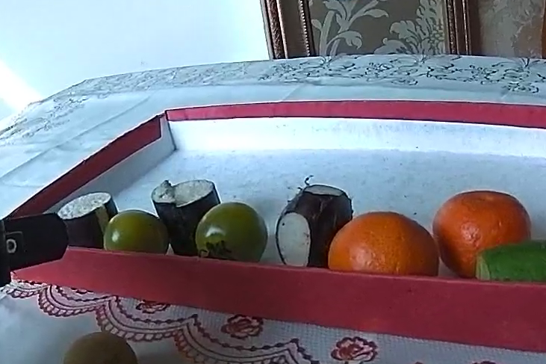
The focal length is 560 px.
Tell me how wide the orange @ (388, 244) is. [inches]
1.0 in
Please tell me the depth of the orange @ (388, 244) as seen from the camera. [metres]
0.205 m
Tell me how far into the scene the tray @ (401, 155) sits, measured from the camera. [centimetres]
36.0 cm
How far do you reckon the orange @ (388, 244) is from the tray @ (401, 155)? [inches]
6.7 in
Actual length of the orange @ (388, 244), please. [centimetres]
3.9 cm
